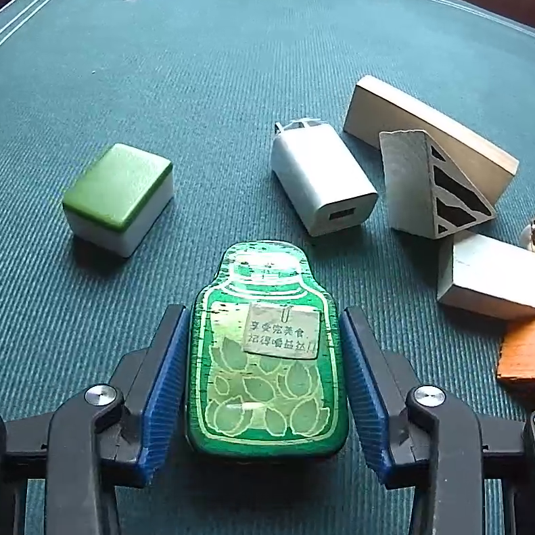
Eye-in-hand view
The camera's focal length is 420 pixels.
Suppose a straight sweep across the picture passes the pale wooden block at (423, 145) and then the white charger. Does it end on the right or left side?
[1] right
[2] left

[2] left

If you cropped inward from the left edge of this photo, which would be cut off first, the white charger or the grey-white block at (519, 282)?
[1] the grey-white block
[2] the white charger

[2] the white charger

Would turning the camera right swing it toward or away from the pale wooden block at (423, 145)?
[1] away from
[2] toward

[2] toward

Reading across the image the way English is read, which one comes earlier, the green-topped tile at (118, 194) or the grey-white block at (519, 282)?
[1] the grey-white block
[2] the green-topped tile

[2] the green-topped tile

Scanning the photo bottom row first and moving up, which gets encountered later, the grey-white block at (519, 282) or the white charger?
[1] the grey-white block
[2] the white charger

[2] the white charger

